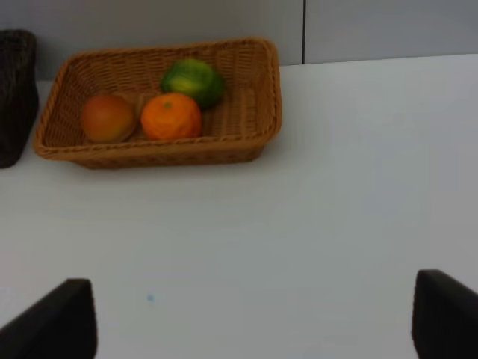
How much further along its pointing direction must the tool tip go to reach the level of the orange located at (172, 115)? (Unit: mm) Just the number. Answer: 423
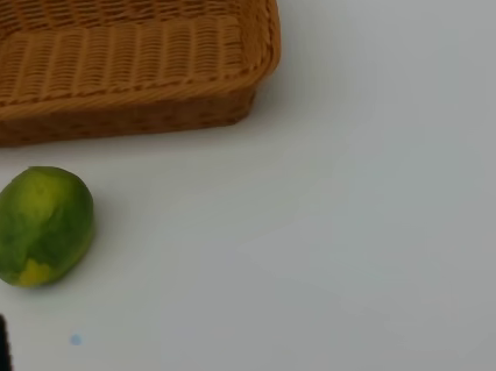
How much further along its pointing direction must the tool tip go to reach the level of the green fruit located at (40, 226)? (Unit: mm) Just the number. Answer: 287
